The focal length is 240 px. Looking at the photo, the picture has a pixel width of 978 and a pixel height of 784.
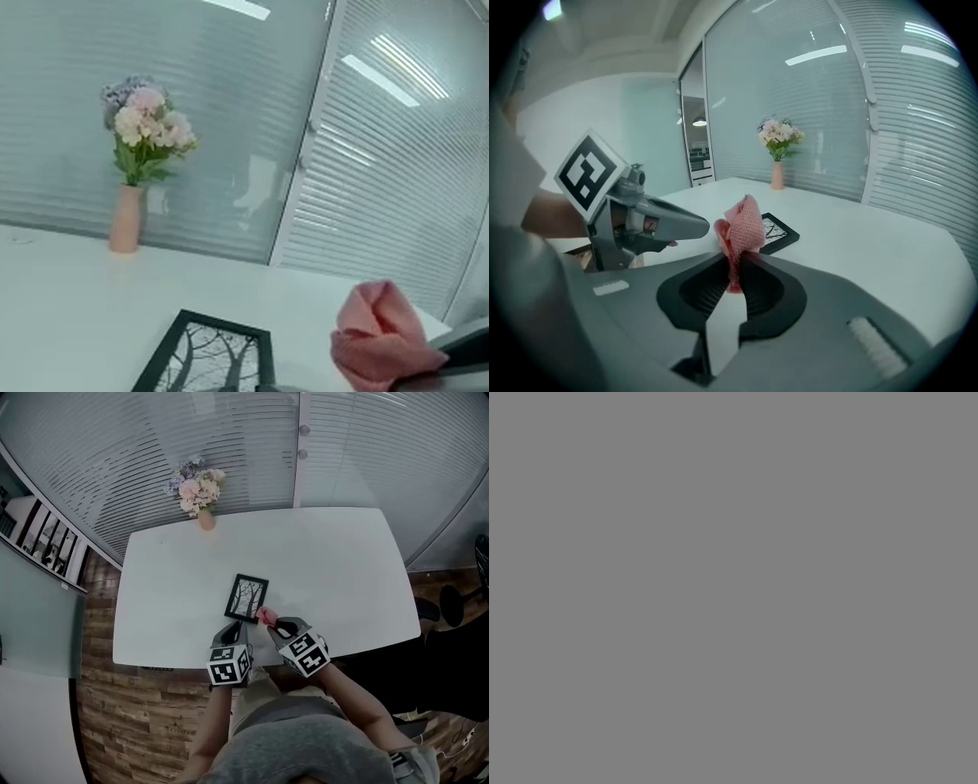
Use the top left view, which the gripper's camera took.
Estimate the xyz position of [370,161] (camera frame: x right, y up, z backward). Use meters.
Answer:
(0.358, 0.111, -0.659)

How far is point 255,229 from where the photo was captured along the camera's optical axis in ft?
1.94

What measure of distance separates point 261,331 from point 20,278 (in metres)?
0.33

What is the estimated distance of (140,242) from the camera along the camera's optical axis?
20.45 inches

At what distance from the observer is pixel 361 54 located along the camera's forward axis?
623 millimetres

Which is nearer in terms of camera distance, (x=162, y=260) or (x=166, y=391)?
(x=166, y=391)

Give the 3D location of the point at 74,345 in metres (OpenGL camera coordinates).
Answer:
(-0.156, -0.126, -0.156)

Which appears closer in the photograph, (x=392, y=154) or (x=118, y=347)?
(x=118, y=347)

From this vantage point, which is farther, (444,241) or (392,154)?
(444,241)

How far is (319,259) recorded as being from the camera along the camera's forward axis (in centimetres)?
64.3

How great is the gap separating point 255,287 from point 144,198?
31.5cm

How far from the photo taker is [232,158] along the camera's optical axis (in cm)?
56.3

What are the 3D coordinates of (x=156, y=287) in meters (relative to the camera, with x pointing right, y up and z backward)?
(-0.131, -0.130, -0.316)

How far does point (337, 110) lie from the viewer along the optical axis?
24.31 inches

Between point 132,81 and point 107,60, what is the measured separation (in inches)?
7.54

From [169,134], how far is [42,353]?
0.33m

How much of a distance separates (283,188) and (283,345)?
41.0cm

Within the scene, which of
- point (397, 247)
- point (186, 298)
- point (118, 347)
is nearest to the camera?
point (118, 347)

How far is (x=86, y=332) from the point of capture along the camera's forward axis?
0.18 meters

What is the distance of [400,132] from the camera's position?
0.68 m

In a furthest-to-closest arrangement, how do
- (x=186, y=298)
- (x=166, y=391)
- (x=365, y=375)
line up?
1. (x=186, y=298)
2. (x=166, y=391)
3. (x=365, y=375)

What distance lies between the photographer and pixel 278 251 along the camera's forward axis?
597 mm

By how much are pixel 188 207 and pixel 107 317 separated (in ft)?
1.14
